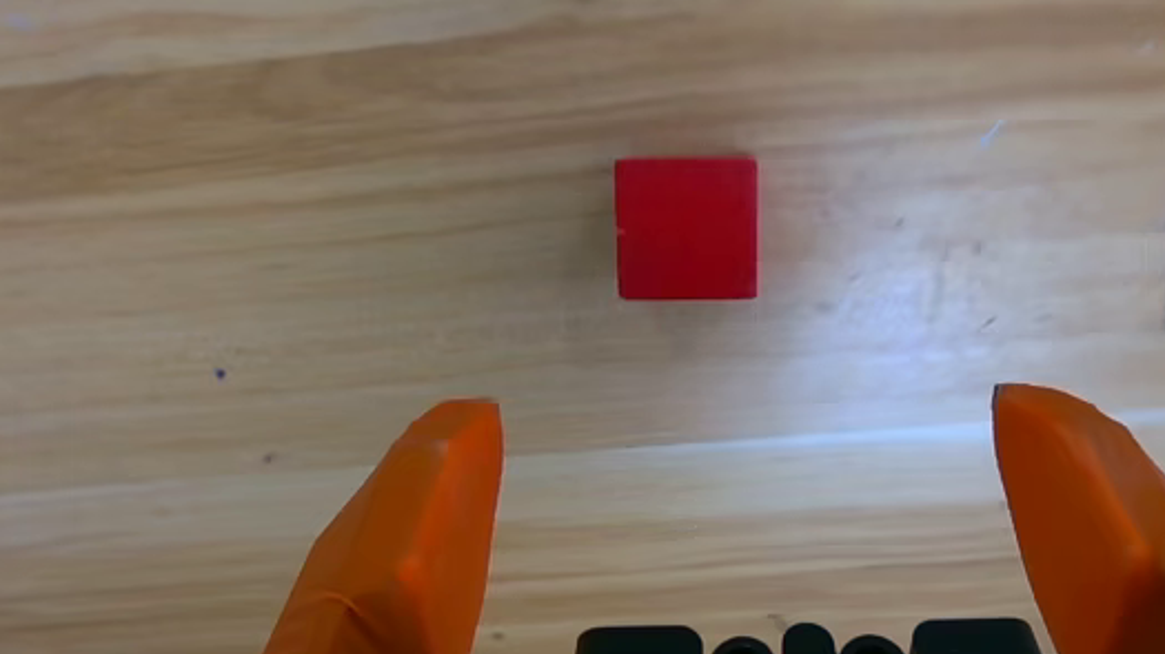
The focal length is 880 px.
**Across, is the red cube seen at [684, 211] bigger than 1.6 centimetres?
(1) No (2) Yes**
(2) Yes

